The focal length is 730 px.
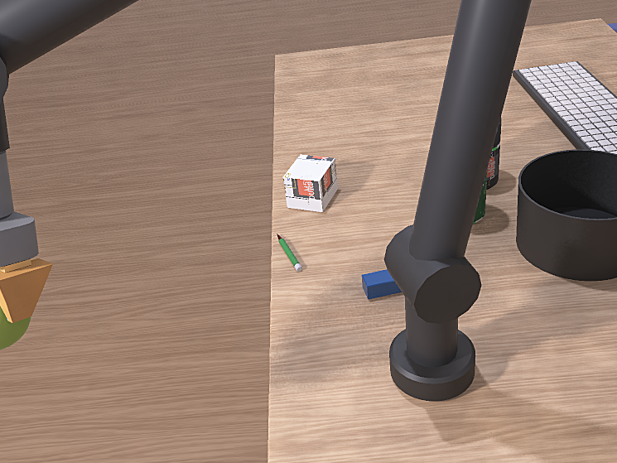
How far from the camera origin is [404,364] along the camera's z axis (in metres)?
0.78

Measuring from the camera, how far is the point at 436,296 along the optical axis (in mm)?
700

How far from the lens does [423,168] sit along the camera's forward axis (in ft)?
3.86

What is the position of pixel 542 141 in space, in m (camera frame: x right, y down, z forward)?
(0.388, -0.150, 1.208)

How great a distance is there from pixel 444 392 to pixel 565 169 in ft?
1.34

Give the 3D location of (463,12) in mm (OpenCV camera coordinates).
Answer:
(126, -179, 592)

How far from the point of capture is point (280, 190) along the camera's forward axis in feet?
3.83

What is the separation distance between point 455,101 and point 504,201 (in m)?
0.49

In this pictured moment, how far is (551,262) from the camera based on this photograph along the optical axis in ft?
3.02

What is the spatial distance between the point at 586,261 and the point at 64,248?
82.47 inches

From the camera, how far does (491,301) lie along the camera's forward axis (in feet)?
2.96

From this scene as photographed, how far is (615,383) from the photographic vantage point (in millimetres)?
776

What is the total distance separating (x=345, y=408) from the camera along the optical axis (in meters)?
0.79

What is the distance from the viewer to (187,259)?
2.47 metres

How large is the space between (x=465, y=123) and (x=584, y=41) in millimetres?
1051

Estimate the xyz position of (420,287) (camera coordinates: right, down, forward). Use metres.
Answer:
(0.106, 0.053, 0.688)
